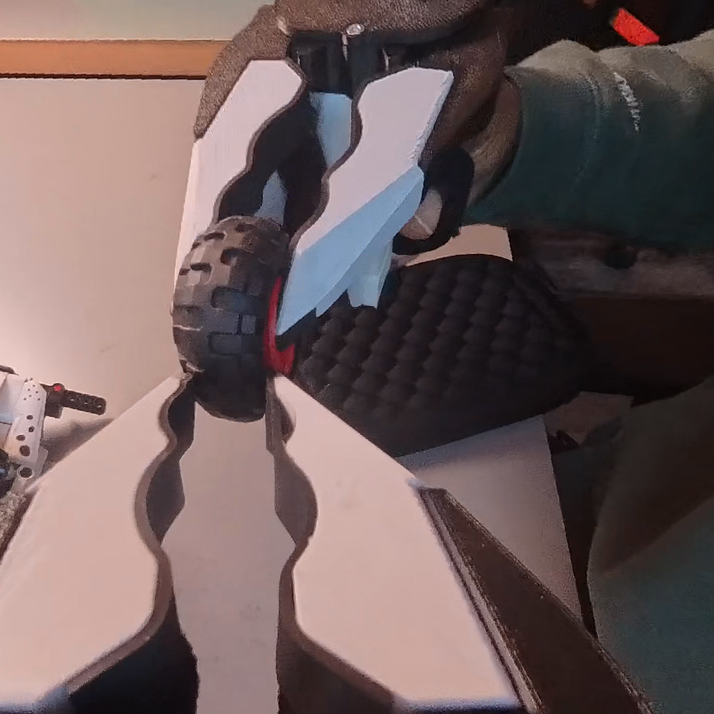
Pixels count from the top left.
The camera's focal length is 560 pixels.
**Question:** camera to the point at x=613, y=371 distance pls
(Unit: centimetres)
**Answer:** Approximately 45.7 centimetres.

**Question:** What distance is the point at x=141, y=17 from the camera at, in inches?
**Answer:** Approximately 23.7 inches.

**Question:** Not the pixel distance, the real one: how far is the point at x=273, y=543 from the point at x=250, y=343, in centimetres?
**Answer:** Approximately 16.4 centimetres.

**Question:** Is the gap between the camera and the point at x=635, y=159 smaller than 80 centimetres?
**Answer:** Yes.

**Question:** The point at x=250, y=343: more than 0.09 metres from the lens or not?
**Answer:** Yes.

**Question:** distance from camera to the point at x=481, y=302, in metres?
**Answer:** Approximately 0.377 metres.

